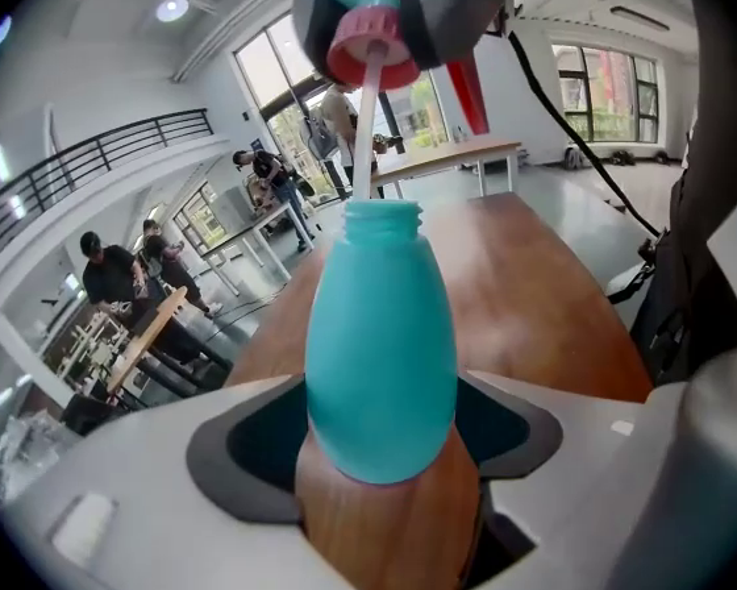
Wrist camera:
[INFO] lens-to-point (498, 203) distance: 0.390 meters
[INFO] point (445, 331)–point (548, 252) distance: 0.315 meters
[INFO] point (286, 223) observed depth: 4.215 meters
[INFO] lens-to-point (219, 289) distance: 3.213 meters
[INFO] additional distance point (327, 154) beyond point (548, 252): 0.997 meters
[INFO] point (445, 331) depth (from camera): 0.069 meters
[INFO] point (417, 391) depth estimate: 0.066 meters
[INFO] spatial distance point (286, 223) to point (498, 203): 4.628 meters
